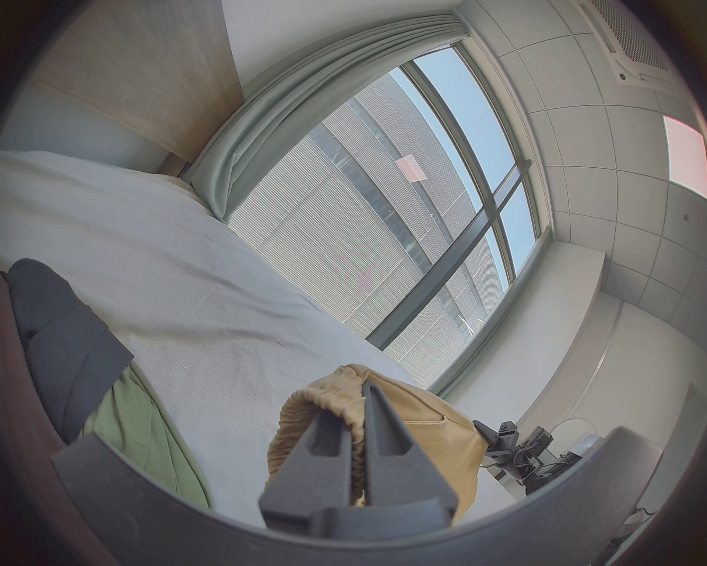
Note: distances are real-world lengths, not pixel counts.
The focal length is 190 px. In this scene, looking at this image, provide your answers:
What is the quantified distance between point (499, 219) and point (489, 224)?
205mm

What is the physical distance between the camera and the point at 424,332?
1.537 metres

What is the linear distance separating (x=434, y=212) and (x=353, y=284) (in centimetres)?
82.7

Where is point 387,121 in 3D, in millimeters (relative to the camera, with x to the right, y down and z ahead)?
(224, -1041, 983)

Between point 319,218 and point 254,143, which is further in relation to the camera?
point 319,218

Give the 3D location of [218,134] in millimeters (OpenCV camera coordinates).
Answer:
(-589, -654, 590)

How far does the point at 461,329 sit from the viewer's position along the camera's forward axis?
1714 millimetres

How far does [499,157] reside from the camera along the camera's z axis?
140.1 cm

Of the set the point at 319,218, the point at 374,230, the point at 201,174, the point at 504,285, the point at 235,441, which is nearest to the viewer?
the point at 235,441

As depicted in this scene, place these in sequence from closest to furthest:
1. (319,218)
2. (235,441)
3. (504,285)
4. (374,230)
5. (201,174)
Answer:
(235,441) < (201,174) < (319,218) < (374,230) < (504,285)

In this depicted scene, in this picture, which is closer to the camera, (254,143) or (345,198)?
(254,143)

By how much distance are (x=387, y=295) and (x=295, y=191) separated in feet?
3.073

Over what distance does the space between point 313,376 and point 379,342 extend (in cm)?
104.8

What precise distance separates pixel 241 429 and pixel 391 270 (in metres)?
1.271

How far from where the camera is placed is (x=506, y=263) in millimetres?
1745

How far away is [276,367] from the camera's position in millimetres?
332

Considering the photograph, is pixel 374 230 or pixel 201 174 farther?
pixel 374 230

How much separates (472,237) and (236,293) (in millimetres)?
1660

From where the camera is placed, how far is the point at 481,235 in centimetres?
140.9

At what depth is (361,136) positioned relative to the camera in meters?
0.967

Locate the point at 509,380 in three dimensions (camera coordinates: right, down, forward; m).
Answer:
(1.507, 0.934, 1.378)

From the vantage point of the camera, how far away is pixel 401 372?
126.7cm

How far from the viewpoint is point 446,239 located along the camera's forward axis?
57.17 inches
